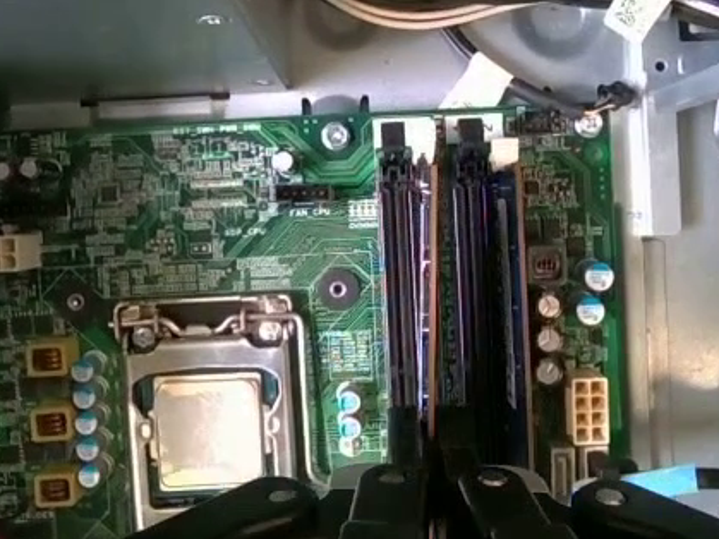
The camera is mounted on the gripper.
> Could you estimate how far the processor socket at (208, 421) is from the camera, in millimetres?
194 mm
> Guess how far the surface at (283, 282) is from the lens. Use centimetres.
19.5 cm
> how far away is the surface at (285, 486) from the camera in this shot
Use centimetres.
11.3 cm
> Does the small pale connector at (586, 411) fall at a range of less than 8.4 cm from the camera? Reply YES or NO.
NO
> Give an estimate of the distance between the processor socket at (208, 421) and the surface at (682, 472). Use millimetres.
131 mm
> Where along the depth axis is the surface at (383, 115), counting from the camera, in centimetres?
19.1 cm
